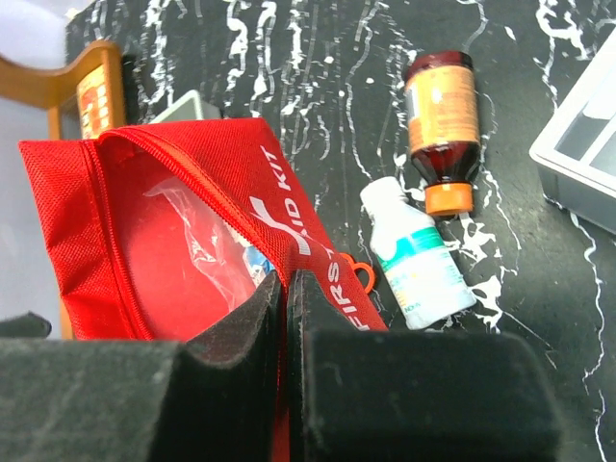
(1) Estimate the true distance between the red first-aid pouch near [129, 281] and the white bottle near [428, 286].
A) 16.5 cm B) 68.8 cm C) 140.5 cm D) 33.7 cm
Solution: A
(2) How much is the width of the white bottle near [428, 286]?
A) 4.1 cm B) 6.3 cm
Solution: A
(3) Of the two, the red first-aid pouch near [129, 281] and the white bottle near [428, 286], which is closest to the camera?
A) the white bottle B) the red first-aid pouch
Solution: B
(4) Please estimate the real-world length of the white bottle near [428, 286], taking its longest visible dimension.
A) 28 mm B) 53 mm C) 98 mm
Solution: C
